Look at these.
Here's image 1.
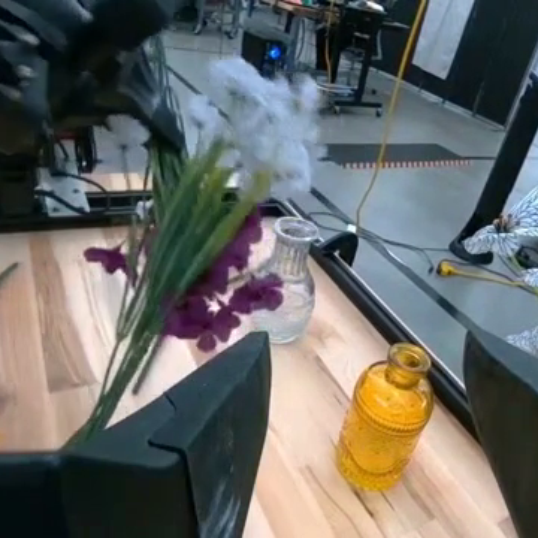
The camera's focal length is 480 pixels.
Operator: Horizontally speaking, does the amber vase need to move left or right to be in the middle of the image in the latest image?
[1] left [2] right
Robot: [1]
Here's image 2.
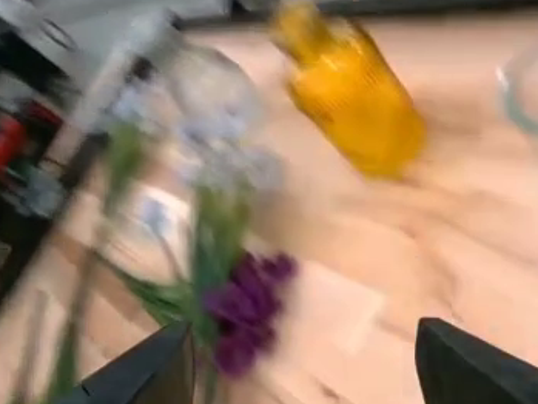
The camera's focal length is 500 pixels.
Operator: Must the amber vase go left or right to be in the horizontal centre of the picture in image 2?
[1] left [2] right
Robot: [1]
